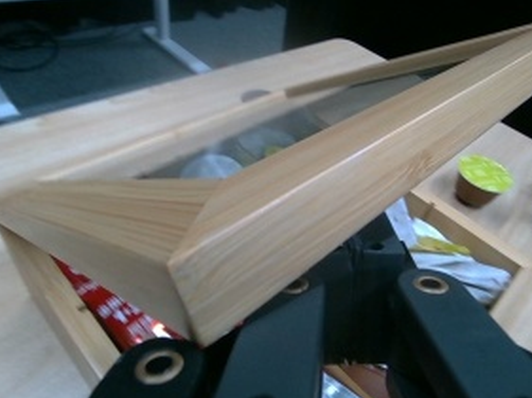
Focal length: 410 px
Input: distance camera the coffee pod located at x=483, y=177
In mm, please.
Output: 384 mm from the camera.
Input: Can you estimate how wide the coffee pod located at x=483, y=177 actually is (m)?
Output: It's about 0.053 m across.
